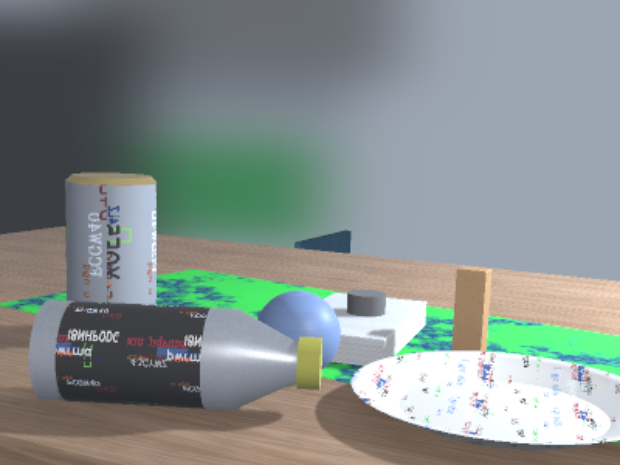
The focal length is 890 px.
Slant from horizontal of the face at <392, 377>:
25°
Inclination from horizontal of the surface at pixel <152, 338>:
56°
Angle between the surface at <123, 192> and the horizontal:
89°
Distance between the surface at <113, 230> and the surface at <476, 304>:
0.263 metres
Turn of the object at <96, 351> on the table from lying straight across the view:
4°
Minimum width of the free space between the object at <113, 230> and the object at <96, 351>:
0.091 metres
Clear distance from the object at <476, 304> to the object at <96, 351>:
0.149 metres
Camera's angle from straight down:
83°
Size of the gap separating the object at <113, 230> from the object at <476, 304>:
0.223 metres
